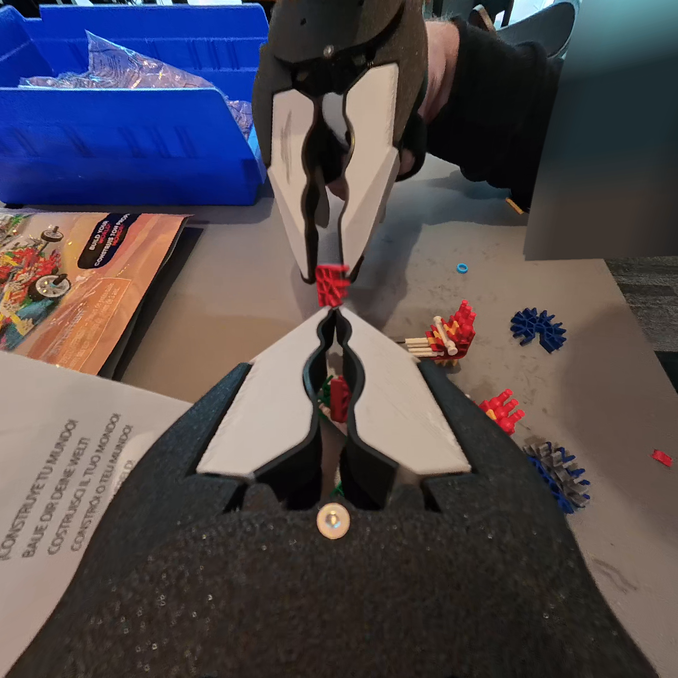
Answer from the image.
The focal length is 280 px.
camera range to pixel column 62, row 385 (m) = 0.07
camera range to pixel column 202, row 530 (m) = 0.05
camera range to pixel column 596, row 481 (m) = 0.17
